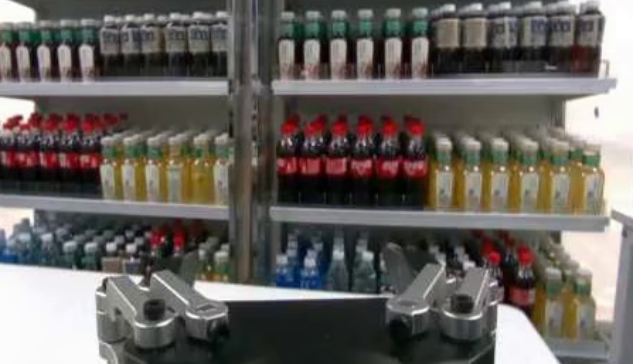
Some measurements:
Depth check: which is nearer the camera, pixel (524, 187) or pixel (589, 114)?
Pixel (524, 187).

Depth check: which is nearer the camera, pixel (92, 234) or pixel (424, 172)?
Pixel (424, 172).

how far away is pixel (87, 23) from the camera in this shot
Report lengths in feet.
4.4 ft.

